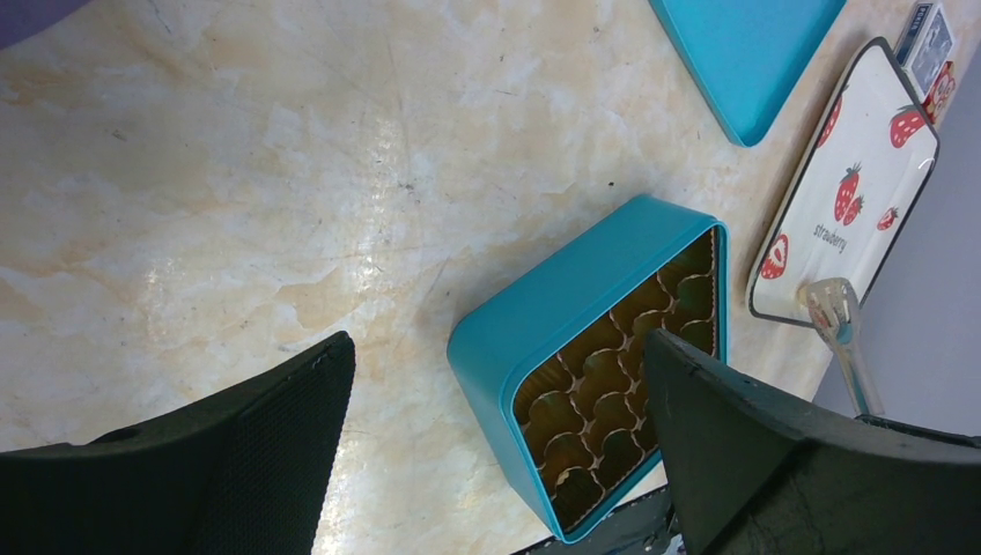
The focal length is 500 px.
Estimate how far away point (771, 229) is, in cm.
45.2
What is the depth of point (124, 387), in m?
0.200
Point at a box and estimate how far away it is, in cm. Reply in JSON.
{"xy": [546, 353], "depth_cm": 25.3}
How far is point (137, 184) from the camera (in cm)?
17.7
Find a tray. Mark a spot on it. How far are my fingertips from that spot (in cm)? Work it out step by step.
Where the fingertips would meet: at (498, 342), depth ≈ 14.9 cm
Tray: at (867, 164), depth ≈ 54.8 cm
Forward = object depth − fingertip depth = 54.8 − 14.9 = 39.9 cm
Right of the fingertips ≈ 40.8 cm
Down from the fingertips ≈ -14.4 cm
Total distance = √(forward² + right² + down²) = √(39.9² + 40.8² + (-14.4)²) = 58.9 cm
